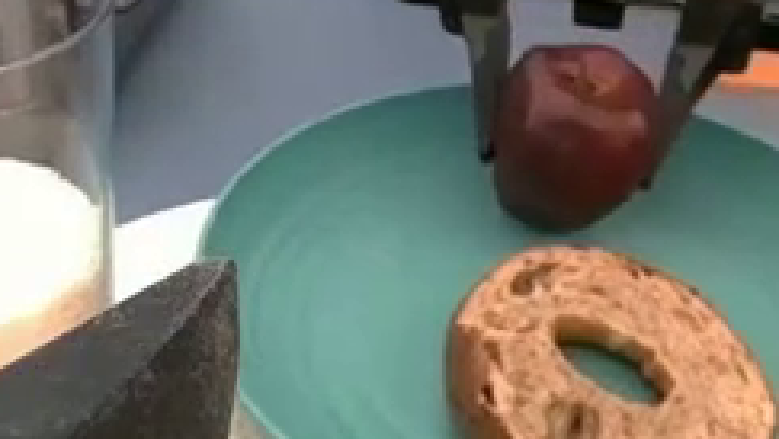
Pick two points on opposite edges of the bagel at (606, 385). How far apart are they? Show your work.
True size ≈ 10.4 cm
Opposite edges: (447, 360), (773, 413)
Size in pixels = √((773 - 447)² + (413 - 360)²) = 330 px
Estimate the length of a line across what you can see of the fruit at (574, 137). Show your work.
True size ≈ 5.9 cm
Opposite edges: (495, 137), (652, 137)
Size in pixels = 652 - 495 = 157 px
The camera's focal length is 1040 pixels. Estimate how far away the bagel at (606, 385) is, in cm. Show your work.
Depth = focal length · true size / size in pixels = 1040 · 10.4 / 330 = 32.8 cm
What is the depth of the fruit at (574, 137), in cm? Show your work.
Depth = focal length · true size / size in pixels = 1040 · 5.9 / 157 = 39.1 cm
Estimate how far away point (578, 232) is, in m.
0.42
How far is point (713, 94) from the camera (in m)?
0.56
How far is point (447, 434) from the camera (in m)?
0.33
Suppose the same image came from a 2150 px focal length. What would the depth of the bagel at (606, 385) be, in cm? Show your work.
Depth = focal length · true size / size in pixels = 2150 · 10.4 / 330 = 67.8 cm
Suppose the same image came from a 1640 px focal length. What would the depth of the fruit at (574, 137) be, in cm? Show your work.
Depth = focal length · true size / size in pixels = 1640 · 5.9 / 157 = 61.6 cm
